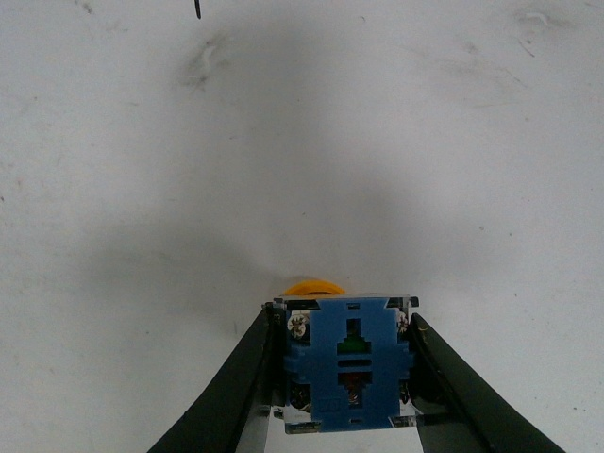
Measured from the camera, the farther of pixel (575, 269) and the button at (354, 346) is pixel (575, 269).
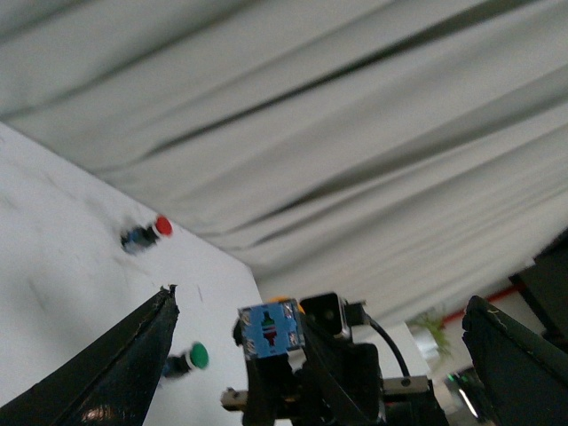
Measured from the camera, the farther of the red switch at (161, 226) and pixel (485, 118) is pixel (485, 118).
